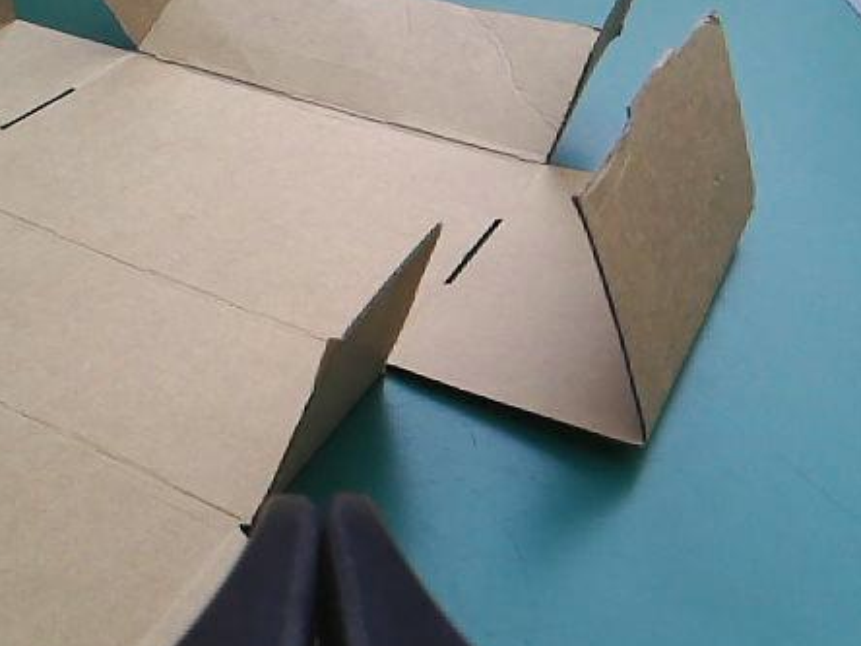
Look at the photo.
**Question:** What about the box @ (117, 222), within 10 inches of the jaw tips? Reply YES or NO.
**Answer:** NO

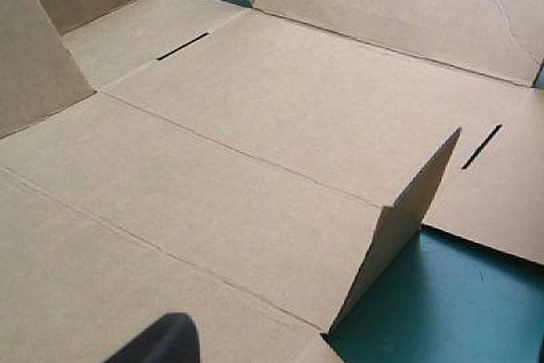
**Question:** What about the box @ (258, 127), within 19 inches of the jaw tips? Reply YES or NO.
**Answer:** YES

